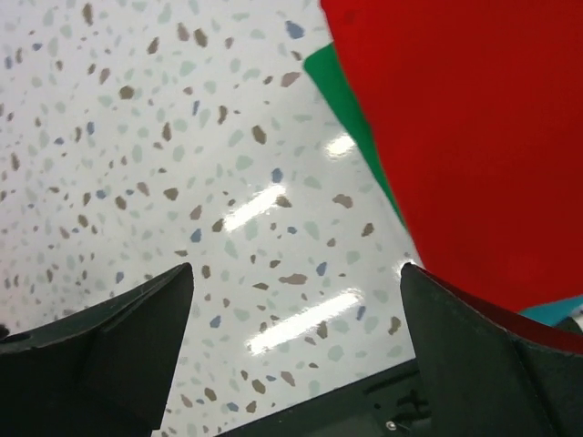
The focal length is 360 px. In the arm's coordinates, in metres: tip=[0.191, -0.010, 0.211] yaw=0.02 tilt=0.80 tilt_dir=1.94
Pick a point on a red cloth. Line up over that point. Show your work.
Red cloth: at (468, 86)
Where the gripper would land: (370, 216)
Offset right in the picture ~ 0.072 m
Offset up in the picture ~ 0.093 m
Picture right, in the arm's axes = (cos(yaw), sin(yaw)) = (cos(0.02), sin(0.02)) = (1.000, 0.020)
Picture up, in the arm's axes = (-sin(yaw), cos(yaw)) = (-0.020, 1.000)
Move = offset right * picture right + offset up * picture up = 0.072 * (1.000, 0.020) + 0.093 * (-0.020, 1.000) = (0.070, 0.094) m
Target = tip + move = (0.191, -0.010) + (0.070, 0.094) = (0.261, 0.084) m
Length of the move = sqrt(0.070**2 + 0.094**2) = 0.117 m
Lined up before moving (within 0.02 m)? 0.117 >= 0.02, so no
